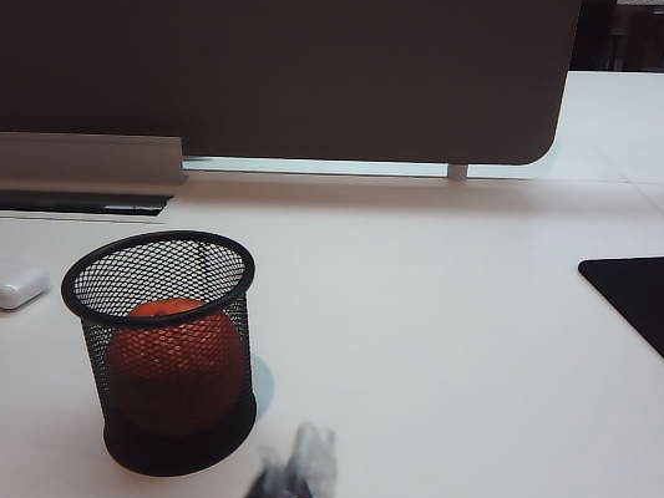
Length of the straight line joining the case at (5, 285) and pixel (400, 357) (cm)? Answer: 29.1 centimeters
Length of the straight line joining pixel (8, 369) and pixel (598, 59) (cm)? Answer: 340.5 centimeters
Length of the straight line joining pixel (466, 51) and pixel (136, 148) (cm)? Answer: 37.8 centimeters
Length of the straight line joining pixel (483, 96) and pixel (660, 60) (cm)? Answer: 375.5 centimeters
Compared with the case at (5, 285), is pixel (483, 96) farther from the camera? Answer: yes
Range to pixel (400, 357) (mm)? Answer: It's roughly 376 millimeters from the lens.
